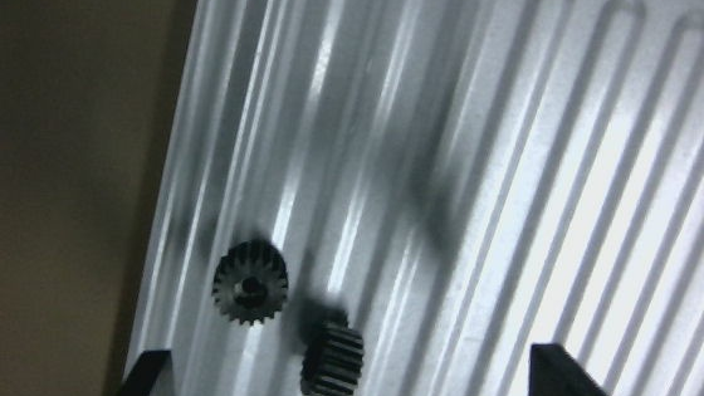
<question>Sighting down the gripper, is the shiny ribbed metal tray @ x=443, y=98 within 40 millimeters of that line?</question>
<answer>No</answer>
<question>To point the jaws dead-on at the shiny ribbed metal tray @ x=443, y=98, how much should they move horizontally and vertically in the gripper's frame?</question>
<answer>Right by 26 millimeters, up by 71 millimeters</answer>
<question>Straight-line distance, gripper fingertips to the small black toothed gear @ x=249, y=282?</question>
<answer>35 millimeters</answer>
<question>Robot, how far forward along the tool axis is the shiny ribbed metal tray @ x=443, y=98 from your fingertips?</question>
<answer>8 millimeters</answer>
